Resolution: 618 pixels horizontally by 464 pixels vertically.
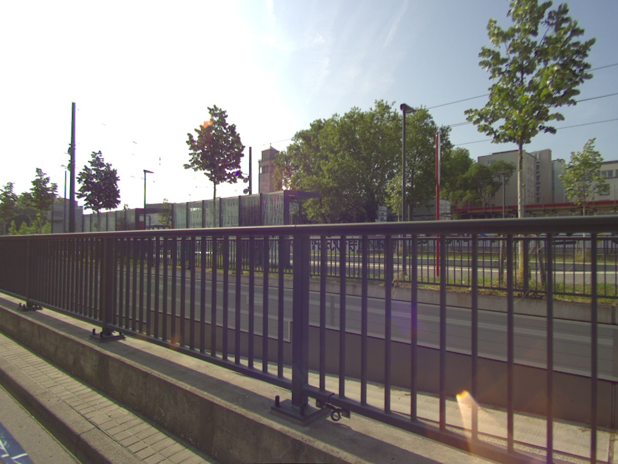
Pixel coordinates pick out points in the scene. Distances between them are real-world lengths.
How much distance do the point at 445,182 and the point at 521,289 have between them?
181 feet

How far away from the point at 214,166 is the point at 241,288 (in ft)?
17.6

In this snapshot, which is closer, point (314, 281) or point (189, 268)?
point (314, 281)

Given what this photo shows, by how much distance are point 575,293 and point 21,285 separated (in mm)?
8266

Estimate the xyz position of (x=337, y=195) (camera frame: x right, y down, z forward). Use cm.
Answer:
(333, -425, 4639)

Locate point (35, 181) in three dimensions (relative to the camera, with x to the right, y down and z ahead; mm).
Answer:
(-19286, -3485, 26444)

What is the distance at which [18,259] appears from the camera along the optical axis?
5.58 metres

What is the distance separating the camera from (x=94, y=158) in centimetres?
2023

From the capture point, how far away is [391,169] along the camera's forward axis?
49478 millimetres

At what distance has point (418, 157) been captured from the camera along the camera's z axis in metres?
60.7

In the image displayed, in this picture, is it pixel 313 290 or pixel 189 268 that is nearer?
pixel 313 290

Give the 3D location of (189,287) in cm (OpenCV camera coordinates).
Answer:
(-386, 176, 1232)

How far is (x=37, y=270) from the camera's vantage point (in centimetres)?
493

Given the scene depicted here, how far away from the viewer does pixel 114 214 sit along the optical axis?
21.8 meters

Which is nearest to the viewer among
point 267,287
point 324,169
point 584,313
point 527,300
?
point 584,313

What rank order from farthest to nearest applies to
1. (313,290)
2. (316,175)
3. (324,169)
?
1. (316,175)
2. (324,169)
3. (313,290)

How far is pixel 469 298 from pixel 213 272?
8305mm

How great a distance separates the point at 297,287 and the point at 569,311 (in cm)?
544

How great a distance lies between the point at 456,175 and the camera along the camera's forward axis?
57616mm

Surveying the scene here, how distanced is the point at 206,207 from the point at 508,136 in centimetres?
1174

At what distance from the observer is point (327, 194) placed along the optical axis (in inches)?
1855

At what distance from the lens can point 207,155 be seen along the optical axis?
45.6 ft
